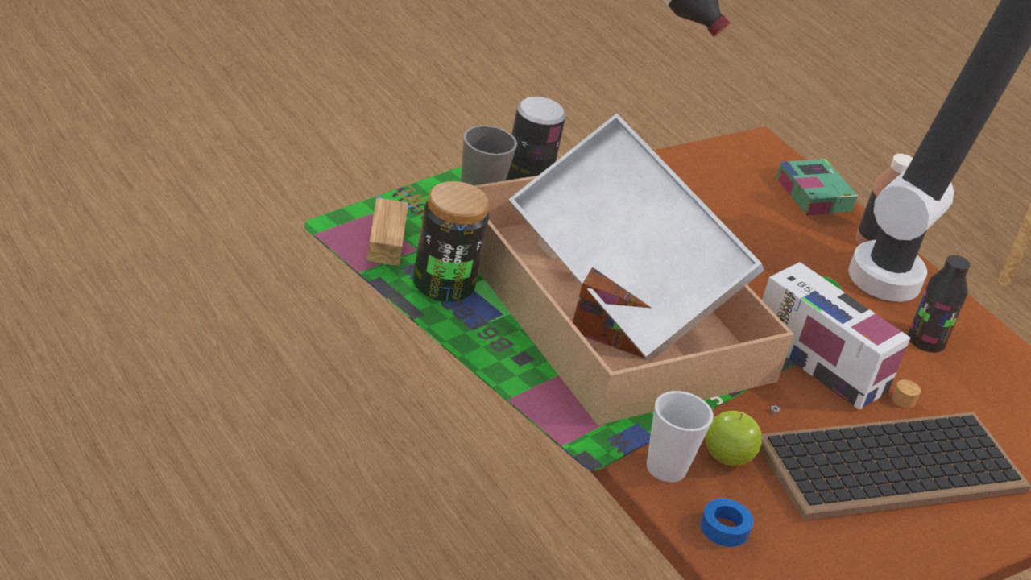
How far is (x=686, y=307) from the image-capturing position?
197.4 centimetres

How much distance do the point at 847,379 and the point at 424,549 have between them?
93.3cm

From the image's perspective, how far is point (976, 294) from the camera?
3.586 metres

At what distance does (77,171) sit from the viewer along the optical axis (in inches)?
132.95

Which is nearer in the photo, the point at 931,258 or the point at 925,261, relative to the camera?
the point at 925,261

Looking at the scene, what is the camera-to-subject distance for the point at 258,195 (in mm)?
3420

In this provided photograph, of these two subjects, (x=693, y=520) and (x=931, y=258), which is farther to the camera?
(x=931, y=258)

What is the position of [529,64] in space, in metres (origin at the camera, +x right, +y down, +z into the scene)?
(0.034, -0.546, 4.052)

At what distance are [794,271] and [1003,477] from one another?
0.352m

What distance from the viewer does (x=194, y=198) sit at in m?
3.373

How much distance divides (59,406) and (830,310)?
1.413 metres

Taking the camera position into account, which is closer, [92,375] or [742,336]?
[742,336]

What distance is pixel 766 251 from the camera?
2.273 meters

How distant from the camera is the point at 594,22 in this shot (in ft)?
14.046

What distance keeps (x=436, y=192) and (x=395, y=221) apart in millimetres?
133

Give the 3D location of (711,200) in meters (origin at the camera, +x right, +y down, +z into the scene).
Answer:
(0.275, -0.126, 2.354)

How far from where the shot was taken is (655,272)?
200.5 cm
